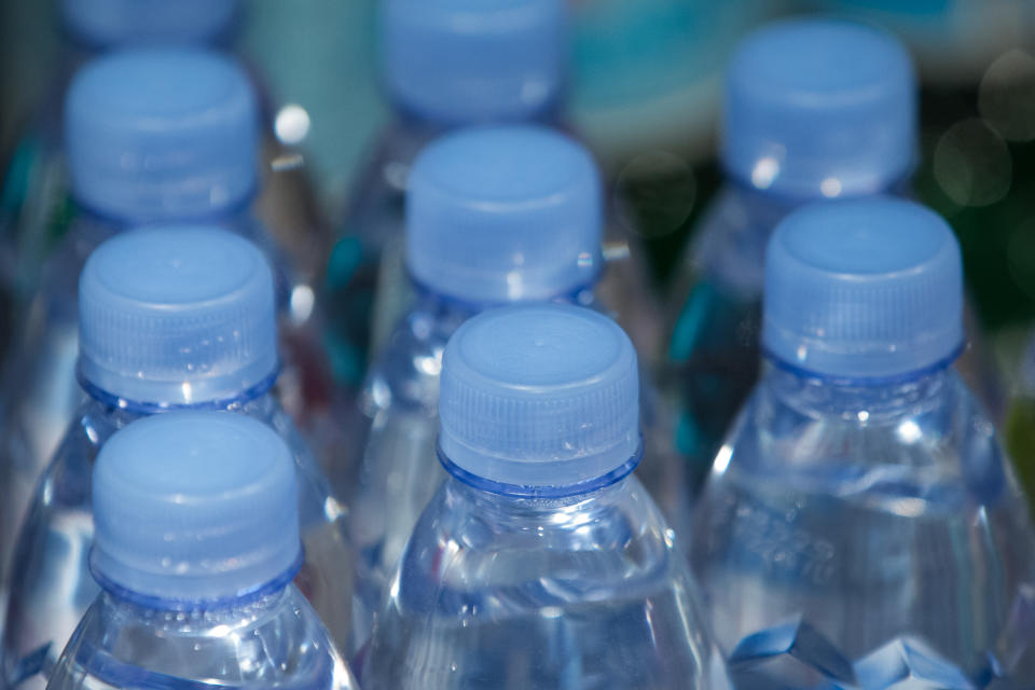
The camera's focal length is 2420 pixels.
the blue bottle cap at pixel (x=194, y=509) grip opening ... 0.030 m.
measured depth of the blue bottle cap at pixel (x=194, y=509) ... 0.356 m.
